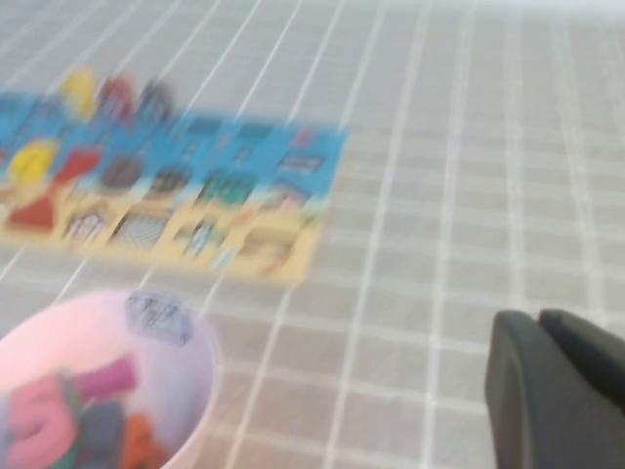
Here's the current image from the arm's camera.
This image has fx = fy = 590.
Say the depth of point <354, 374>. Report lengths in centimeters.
34.0 cm
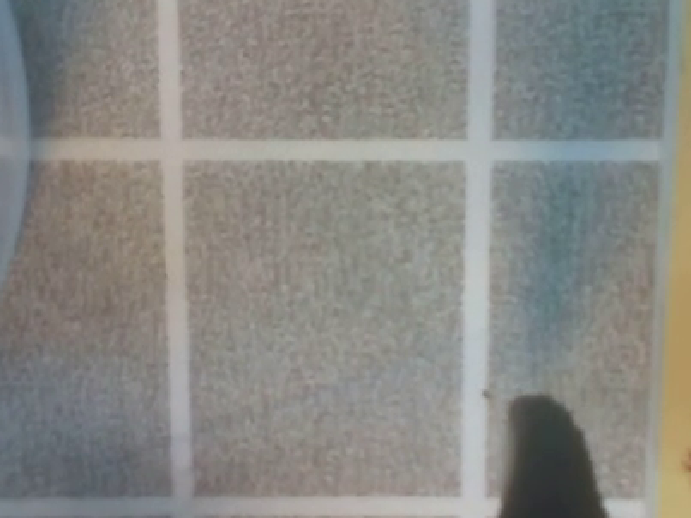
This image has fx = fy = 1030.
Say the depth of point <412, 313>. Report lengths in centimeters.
13.4 cm
